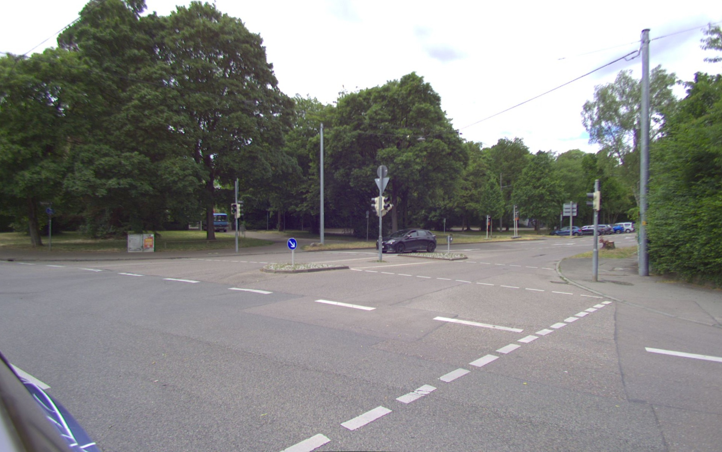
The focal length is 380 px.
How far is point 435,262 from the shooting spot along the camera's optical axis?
58.9ft

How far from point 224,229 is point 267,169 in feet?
91.3

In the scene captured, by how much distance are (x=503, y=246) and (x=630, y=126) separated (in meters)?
12.4

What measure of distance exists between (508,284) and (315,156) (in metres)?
26.3

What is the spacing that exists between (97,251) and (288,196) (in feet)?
81.5

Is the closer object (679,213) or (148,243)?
(679,213)

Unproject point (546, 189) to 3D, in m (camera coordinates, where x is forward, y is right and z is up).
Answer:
(50.44, 24.74, 4.70)

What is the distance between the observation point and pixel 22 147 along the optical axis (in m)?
21.2

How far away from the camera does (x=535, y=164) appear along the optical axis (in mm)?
53027

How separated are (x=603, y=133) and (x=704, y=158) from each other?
69.4ft

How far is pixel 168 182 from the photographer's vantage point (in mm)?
21880

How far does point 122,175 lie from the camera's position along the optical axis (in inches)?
820

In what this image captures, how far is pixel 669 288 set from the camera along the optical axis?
1131cm

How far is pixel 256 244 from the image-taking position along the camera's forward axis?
29.7 metres

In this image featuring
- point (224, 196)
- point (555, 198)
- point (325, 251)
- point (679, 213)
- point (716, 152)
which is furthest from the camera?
point (555, 198)

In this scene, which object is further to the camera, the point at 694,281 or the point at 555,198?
the point at 555,198

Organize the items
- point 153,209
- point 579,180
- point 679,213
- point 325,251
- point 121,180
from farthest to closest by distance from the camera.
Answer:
point 579,180, point 153,209, point 325,251, point 121,180, point 679,213

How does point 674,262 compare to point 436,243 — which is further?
point 436,243

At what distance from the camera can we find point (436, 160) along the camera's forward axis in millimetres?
30815

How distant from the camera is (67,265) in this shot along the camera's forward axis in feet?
53.4

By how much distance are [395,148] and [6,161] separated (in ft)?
75.4

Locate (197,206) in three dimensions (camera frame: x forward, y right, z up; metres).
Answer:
(24.35, -10.69, 1.27)

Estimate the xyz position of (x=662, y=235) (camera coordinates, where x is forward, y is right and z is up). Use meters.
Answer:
(12.85, 10.20, -0.32)
